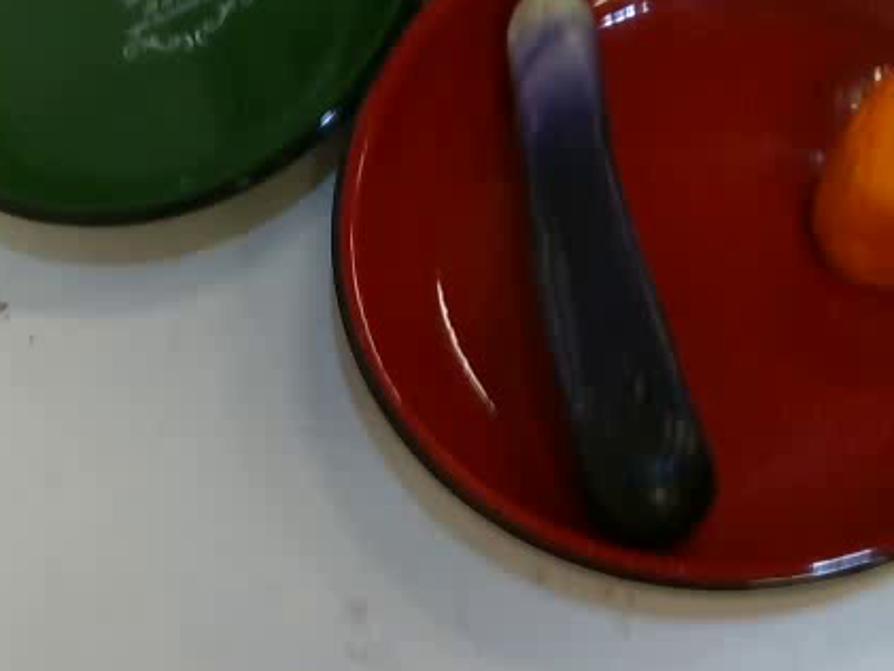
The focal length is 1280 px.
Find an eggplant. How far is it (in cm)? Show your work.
Pixel: (610, 338)
Edges: (535, 279), (640, 253)
Size in pixels = √((640 - 535)² + (279 - 253)²) = 108 px
Actual size ≈ 3.4 cm
Depth = focal length × actual size / size in pixels = 1280 × 3.4 / 108 = 40.3 cm
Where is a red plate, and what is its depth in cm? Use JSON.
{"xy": [419, 381], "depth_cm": 42.2}
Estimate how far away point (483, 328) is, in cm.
44.2
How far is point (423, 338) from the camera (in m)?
0.435
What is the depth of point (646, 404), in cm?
38.4
